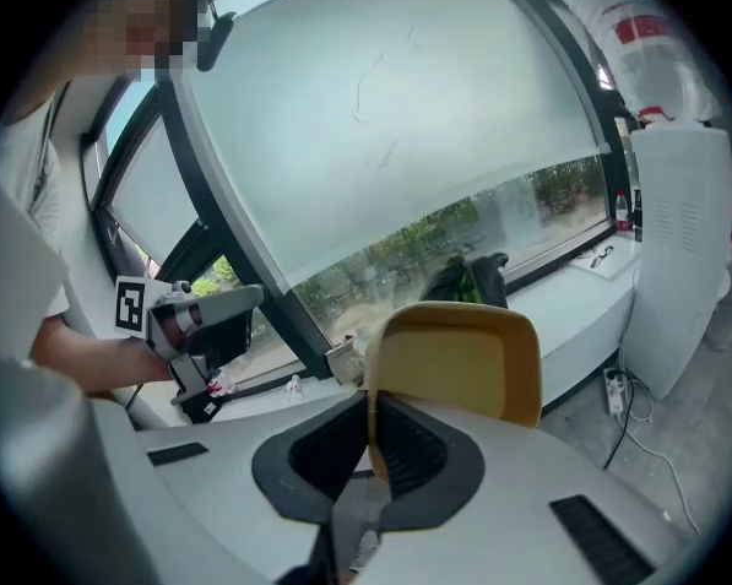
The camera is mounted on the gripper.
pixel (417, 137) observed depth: 48 cm
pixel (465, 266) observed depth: 43 cm
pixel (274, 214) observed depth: 57 cm
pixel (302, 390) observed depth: 69 cm
